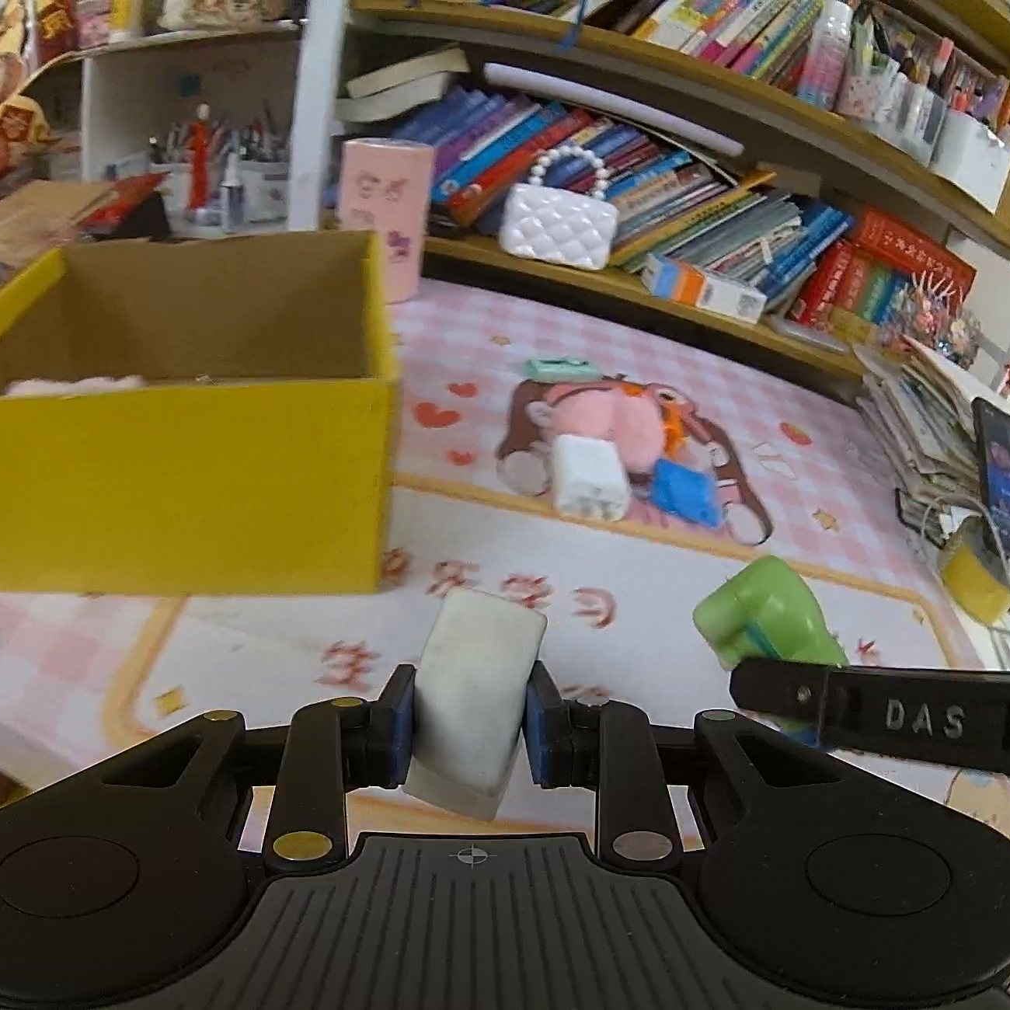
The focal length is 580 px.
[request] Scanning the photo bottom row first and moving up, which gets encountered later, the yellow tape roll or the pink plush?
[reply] The pink plush.
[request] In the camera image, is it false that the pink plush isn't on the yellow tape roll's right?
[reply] No.
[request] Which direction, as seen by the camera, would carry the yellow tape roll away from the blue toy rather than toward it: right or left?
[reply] Right.
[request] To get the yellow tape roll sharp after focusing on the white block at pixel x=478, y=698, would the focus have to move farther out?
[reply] Yes.
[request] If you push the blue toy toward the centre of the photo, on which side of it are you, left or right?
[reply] Right.
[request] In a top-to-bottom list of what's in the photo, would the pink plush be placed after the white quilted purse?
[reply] Yes.
